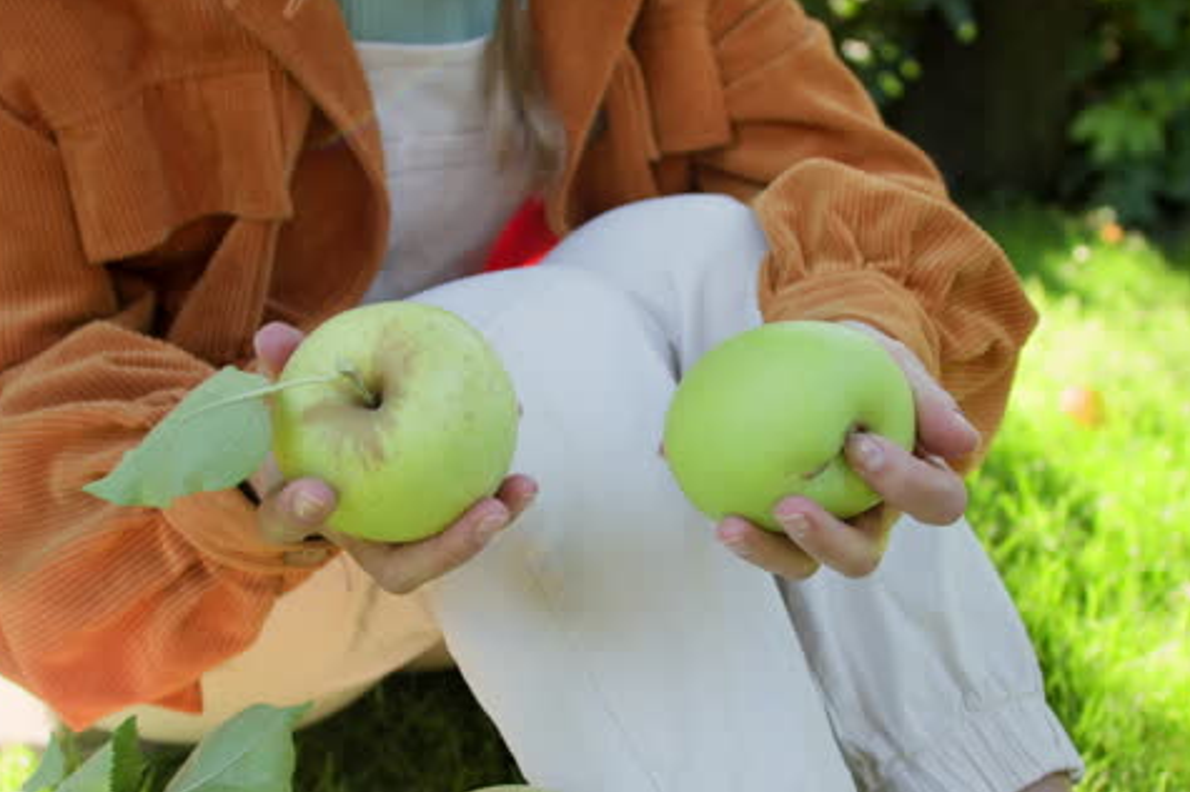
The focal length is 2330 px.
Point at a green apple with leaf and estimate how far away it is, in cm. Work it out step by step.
Position in the image: (349, 427)
Edge pixels: (83, 487), (514, 402)
Size in pixels = sqrt((514 - 83)^2 + (487 - 402)^2) = 439 px
True size ≈ 13.9 cm
Depth = focal length * true size / size in pixels = 2330 * 13.9 / 439 = 73.8 cm
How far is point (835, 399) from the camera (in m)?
0.75
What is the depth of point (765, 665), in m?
0.79
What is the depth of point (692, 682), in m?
0.78
